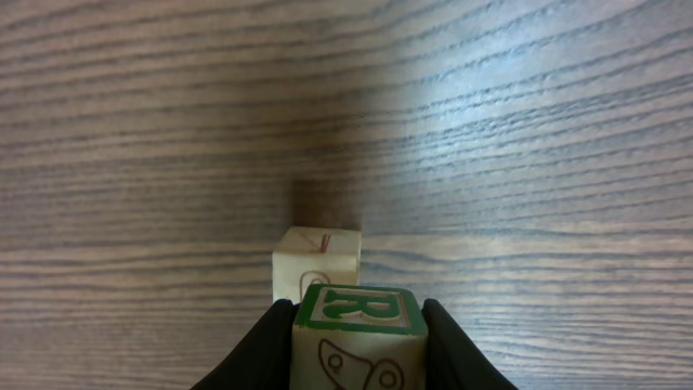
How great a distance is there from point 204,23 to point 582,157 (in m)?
0.157

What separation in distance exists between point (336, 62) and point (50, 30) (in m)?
0.120

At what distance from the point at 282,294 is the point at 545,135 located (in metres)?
0.116

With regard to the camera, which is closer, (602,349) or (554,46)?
(554,46)

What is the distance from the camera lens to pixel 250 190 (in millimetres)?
152

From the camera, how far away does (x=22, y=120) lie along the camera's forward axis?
0.508 feet

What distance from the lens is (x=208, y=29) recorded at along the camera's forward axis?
5.45 inches

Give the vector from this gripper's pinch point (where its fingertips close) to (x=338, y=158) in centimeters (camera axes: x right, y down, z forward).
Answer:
(-0.3, -4.9, 5.0)

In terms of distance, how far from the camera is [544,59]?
5.09 inches

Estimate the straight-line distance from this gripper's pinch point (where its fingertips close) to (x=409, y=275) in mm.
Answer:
65

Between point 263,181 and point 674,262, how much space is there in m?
0.172

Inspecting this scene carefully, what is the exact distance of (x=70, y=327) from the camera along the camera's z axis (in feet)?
0.583

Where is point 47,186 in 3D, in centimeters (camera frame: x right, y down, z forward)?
(-13.9, -0.4, 16.1)

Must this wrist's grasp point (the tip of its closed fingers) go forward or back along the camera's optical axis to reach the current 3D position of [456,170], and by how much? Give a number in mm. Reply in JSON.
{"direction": "forward", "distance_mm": 46}

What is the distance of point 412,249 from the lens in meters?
0.151

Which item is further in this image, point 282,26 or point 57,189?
point 57,189

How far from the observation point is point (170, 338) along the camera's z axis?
173mm

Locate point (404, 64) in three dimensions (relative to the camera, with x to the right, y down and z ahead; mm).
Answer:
(22, -50, 135)

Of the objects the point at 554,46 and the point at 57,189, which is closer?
the point at 554,46

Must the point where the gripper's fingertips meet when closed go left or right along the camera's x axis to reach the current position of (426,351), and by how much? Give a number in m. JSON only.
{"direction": "right", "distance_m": 0.019}

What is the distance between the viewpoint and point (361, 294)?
3.72 inches

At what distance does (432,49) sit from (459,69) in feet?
0.042

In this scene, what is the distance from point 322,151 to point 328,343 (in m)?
0.085

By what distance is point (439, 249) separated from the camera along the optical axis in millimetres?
150

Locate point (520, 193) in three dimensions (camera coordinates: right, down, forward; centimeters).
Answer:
(6.9, -0.1, 14.1)
